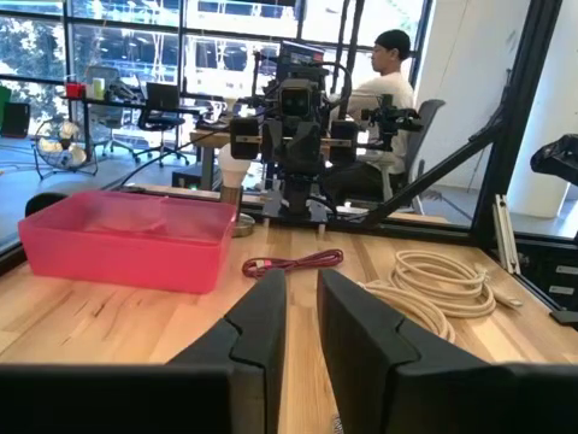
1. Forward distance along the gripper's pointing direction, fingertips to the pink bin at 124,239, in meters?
Approximately 0.332 meters.
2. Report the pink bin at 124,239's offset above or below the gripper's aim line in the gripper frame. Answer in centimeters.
12.4 centimeters down.
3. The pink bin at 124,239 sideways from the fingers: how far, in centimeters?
18.2 centimeters left.
